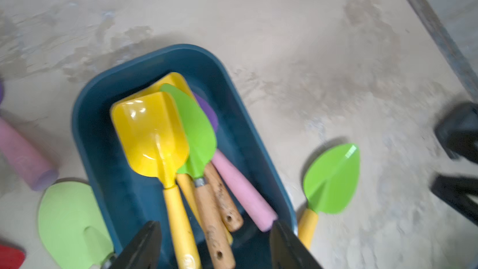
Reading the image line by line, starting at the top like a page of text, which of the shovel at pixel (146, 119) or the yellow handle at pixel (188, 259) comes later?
The yellow handle
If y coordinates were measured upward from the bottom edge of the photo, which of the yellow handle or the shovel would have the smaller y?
The yellow handle
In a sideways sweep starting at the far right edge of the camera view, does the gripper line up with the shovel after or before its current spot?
After
